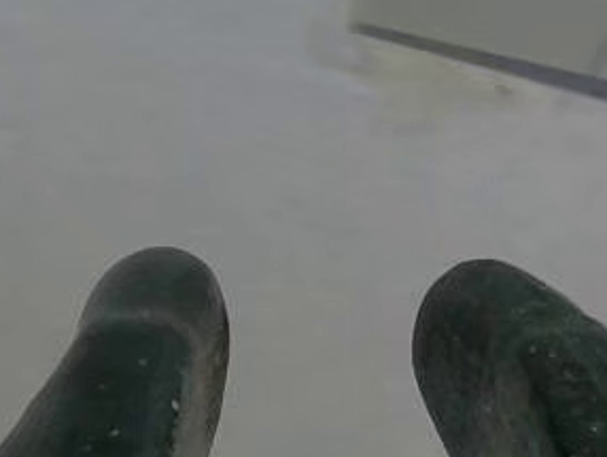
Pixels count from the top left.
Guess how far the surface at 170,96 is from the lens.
46.8 cm
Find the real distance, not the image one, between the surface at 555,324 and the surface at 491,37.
41.4 cm
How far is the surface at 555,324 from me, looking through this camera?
8.1 cm
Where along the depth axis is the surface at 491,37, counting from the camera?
47.2 cm
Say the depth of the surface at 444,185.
51.2 cm
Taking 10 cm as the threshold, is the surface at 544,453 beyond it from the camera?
nope
